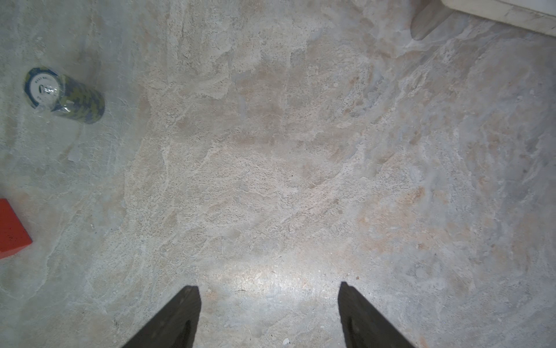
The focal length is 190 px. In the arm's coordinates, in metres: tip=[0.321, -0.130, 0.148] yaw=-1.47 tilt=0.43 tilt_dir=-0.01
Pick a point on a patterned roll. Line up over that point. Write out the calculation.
Patterned roll: at (64, 94)
Where the gripper would land: (265, 221)
Gap right in the picture ≈ -0.184 m
Gap up in the picture ≈ 0.123 m
Picture right, in the arm's axes = (cos(yaw), sin(yaw)) = (cos(-1.47), sin(-1.47)) = (0.101, -0.995)
Picture up, in the arm's axes = (-sin(yaw), cos(yaw)) = (0.995, 0.101)
Move = gap right × picture right + gap up × picture up = -0.184 × (0.101, -0.995) + 0.123 × (0.995, 0.101) = (0.104, 0.196) m
Goal = tip + move = (0.321, -0.130) + (0.104, 0.196) = (0.425, 0.066) m
Length of the move = √(0.104² + 0.196²) = 0.222 m
Lined up before the move (within 0.02 m)? 0.222 ≥ 0.02, so no
